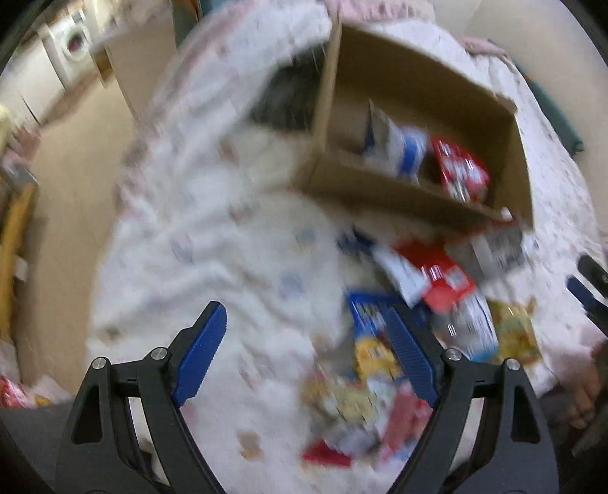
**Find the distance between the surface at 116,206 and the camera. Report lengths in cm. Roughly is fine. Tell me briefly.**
The distance from the camera to the surface at 116,206 is 27 cm.

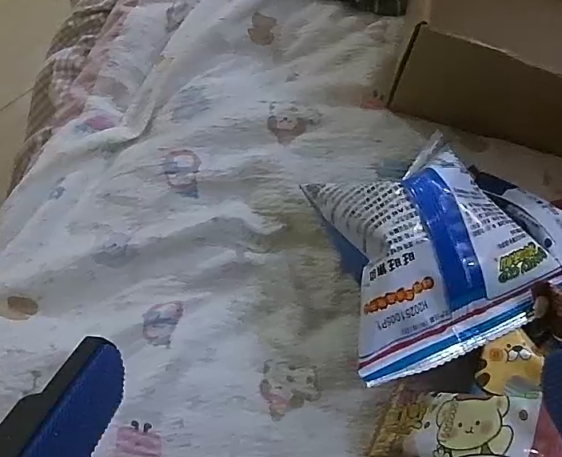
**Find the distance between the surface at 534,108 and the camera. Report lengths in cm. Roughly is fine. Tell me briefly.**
The distance from the camera to the surface at 534,108 is 23 cm.

